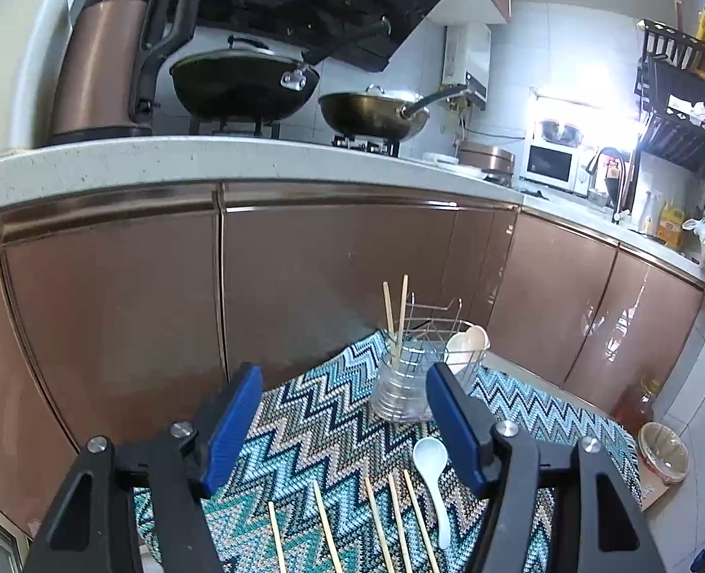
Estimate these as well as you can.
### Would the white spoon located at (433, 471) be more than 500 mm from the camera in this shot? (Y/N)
N

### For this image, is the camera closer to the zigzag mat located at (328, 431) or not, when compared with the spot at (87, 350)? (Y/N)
N

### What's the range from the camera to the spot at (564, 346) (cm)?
roughly 105.3 cm

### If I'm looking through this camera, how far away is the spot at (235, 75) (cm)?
roughly 42.4 cm

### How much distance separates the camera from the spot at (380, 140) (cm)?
roughly 86.1 cm

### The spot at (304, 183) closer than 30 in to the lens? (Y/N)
Y

